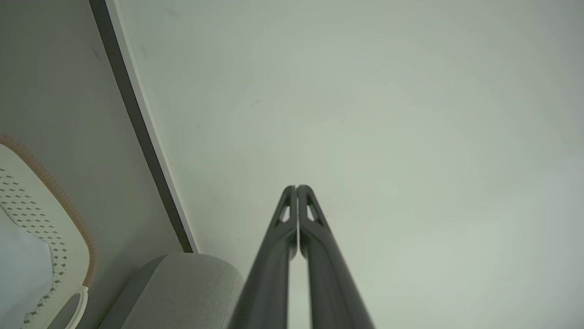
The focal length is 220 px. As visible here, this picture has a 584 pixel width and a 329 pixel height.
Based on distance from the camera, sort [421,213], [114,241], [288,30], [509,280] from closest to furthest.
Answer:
[288,30], [114,241], [421,213], [509,280]

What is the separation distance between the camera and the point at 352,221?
32.26 inches

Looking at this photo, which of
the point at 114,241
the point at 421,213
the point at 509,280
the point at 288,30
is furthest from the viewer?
the point at 509,280

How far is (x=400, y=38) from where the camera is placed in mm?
511

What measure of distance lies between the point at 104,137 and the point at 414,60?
80.8 centimetres

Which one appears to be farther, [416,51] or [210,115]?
[210,115]

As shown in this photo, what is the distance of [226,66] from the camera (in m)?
0.559

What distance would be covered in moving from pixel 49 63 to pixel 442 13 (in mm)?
841

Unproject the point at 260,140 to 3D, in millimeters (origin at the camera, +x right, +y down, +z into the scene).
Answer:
(-93, -100, 665)

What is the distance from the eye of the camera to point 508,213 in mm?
766

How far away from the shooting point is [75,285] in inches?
14.17

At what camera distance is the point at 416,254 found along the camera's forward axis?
0.901 m

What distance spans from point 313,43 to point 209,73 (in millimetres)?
273

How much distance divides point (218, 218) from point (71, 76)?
0.576 metres

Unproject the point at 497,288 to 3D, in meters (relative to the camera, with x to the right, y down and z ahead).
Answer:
(0.979, 0.542, 1.005)

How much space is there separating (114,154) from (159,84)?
22.7cm

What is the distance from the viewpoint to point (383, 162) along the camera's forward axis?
688 millimetres

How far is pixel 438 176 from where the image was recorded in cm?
70.4

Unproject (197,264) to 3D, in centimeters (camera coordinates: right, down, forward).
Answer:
(-27.9, 26.6, 65.0)

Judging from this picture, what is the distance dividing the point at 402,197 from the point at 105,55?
95.7cm

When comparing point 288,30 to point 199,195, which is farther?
point 199,195

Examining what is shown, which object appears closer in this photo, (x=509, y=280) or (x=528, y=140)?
(x=528, y=140)

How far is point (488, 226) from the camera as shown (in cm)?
80.5
